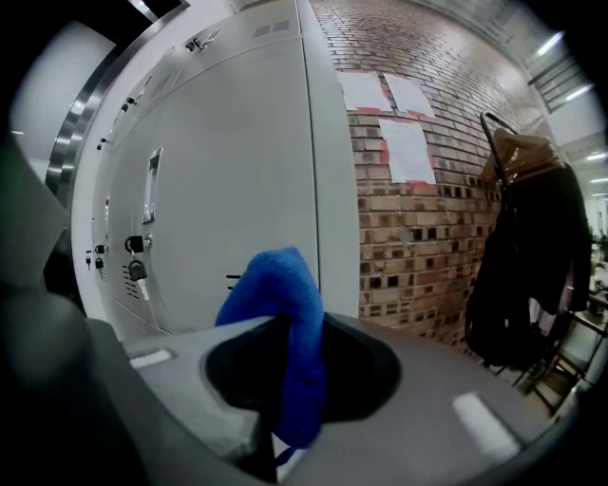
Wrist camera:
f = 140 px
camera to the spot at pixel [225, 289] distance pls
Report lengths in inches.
4.8 inches
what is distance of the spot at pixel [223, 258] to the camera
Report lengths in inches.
4.8 inches
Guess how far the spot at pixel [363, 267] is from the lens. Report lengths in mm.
514 millimeters
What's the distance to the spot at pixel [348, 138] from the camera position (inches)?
3.9 inches
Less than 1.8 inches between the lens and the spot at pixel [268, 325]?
No
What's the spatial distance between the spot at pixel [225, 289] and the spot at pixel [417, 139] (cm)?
81.8 centimeters
